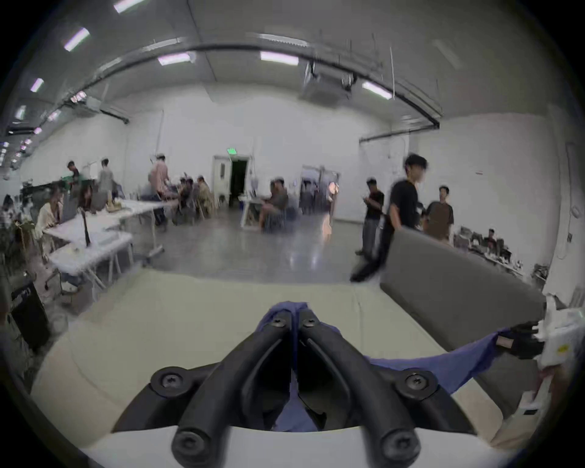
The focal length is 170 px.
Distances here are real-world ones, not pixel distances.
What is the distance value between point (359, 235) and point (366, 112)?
578.7 cm

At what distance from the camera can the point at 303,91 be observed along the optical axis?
2880mm

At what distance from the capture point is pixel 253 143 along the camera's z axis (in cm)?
597.7

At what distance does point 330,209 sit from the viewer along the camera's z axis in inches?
291.36

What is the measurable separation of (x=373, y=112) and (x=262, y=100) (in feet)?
16.08

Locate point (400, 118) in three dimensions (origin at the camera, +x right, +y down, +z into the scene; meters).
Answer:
(4.777, -5.188, 5.608)

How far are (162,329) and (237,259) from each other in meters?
2.05

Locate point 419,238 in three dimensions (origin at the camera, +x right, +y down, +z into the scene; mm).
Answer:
(830, 25, 945)

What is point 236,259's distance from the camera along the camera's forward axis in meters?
2.61

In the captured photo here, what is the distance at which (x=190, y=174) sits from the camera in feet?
19.00

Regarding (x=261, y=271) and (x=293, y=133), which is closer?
(x=261, y=271)

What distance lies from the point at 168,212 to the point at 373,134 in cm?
829.3

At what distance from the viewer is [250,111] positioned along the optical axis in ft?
18.22

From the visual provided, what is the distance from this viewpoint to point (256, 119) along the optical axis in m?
5.70

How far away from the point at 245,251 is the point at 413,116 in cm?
788.7

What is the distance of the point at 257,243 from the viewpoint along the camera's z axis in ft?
11.36

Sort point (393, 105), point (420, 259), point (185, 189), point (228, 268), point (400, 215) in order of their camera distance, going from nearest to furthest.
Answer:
1. point (420, 259)
2. point (400, 215)
3. point (228, 268)
4. point (185, 189)
5. point (393, 105)

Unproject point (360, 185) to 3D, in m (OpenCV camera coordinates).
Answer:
(3.086, -2.245, 7.293)

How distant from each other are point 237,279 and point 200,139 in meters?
6.20

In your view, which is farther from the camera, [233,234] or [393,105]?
[393,105]

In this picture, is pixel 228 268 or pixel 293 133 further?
pixel 293 133

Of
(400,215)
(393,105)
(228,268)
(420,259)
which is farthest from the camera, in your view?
(393,105)

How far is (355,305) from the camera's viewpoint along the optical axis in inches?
39.85
